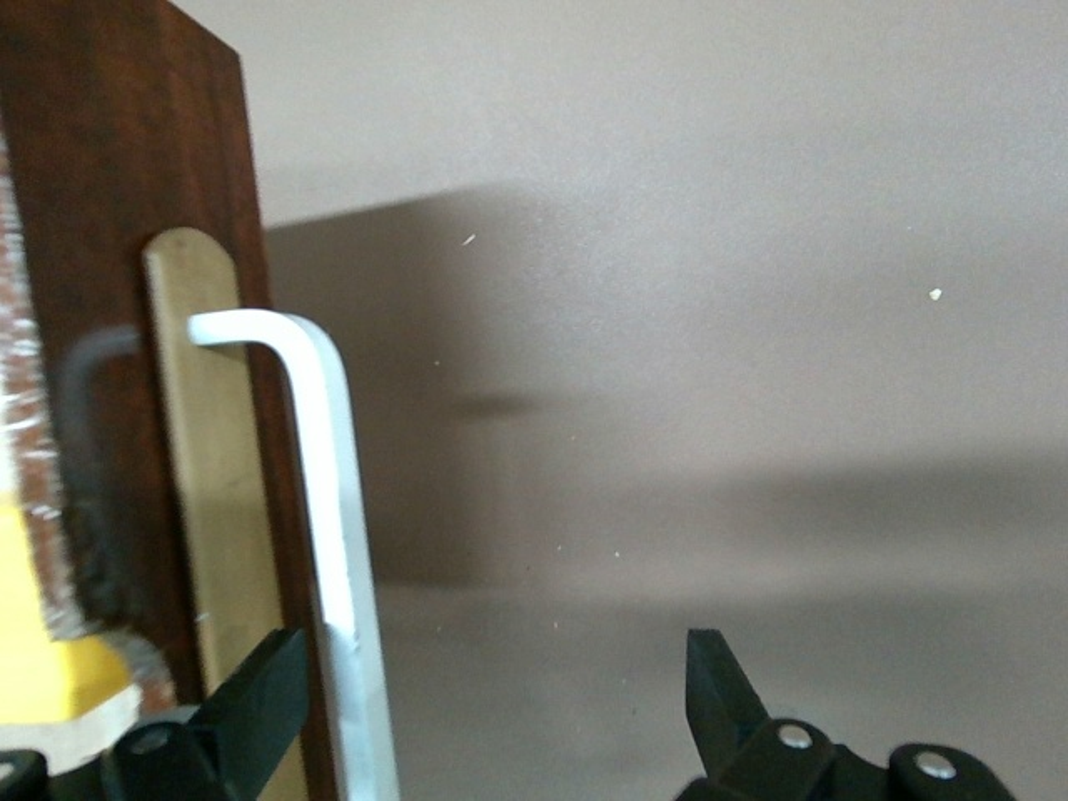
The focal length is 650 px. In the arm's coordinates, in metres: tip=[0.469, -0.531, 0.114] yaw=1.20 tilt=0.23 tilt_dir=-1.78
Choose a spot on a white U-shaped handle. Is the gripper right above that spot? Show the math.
White U-shaped handle: at (357, 708)
Where the gripper would land: (579, 514)
Offset right in the image ≈ -0.028 m
Offset up in the image ≈ -0.006 m
Image right, in the arm's axes = (cos(yaw), sin(yaw)) = (cos(1.20), sin(1.20)) = (0.362, 0.932)
Image up, in the arm's axes = (-sin(yaw), cos(yaw)) = (-0.932, 0.362)
Move = offset right × image right + offset up × image up = -0.028 × (0.362, 0.932) + (-0.006) × (-0.932, 0.362) = (-0.005, -0.028) m
Target = tip + move = (0.469, -0.531) + (-0.005, -0.028) = (0.464, -0.559) m
Length of the move = √((-0.005)² + (-0.028)²) = 0.028 m
Lined up (within 0.02 m)? 0.028 ≥ 0.02, so no
